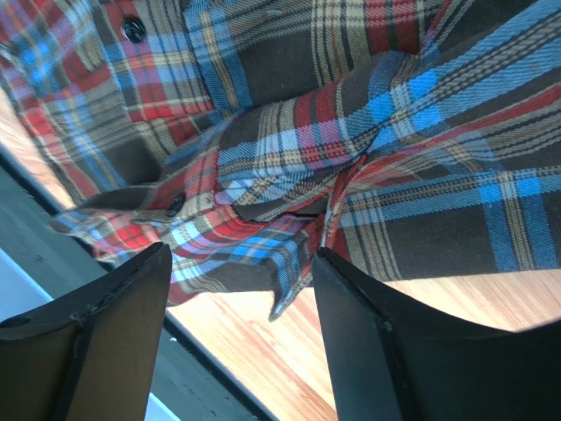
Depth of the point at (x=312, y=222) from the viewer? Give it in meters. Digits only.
0.190
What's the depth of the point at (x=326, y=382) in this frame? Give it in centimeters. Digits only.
29.4
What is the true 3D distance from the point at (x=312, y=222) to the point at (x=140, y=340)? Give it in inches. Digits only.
4.2
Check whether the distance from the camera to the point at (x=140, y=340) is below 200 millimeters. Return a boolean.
True
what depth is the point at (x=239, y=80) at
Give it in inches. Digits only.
7.0
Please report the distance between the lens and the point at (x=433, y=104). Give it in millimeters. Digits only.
124
